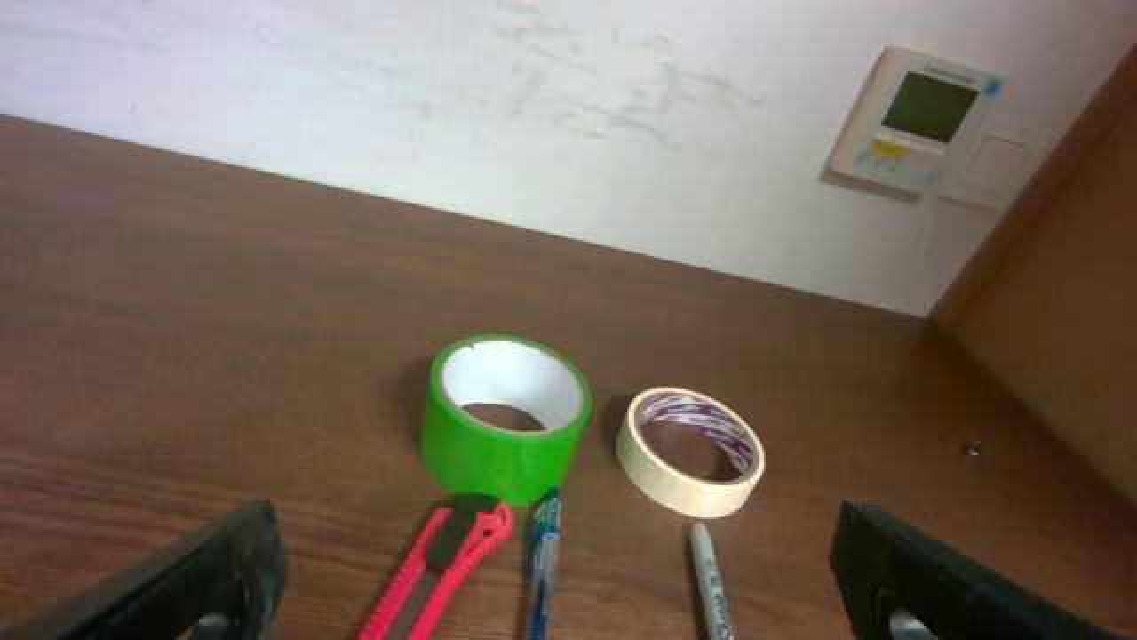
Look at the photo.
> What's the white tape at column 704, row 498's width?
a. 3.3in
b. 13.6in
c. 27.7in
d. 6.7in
a. 3.3in
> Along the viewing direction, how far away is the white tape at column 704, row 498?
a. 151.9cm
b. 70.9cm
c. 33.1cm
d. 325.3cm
c. 33.1cm
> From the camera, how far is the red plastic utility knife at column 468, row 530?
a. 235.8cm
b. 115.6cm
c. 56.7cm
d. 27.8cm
d. 27.8cm
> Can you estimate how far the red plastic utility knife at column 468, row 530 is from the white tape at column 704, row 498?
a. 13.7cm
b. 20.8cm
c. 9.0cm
a. 13.7cm
